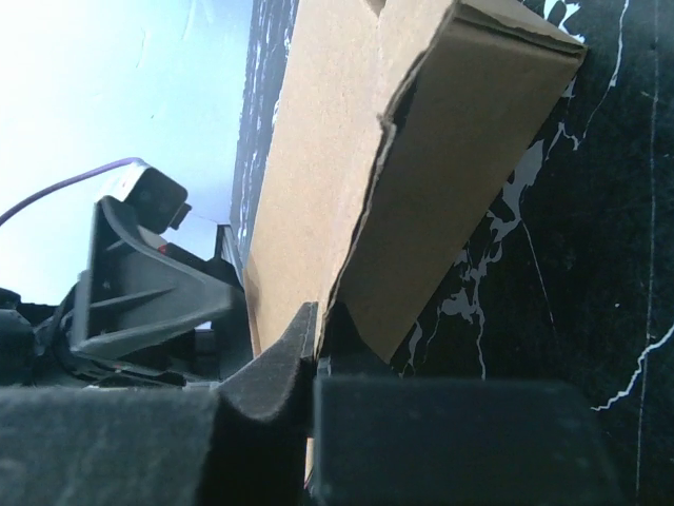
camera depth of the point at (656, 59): 9.9 cm
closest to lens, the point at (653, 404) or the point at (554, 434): the point at (554, 434)
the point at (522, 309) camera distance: 13.2 cm
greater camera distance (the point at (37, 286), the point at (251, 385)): the point at (37, 286)
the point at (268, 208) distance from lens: 23.4 cm
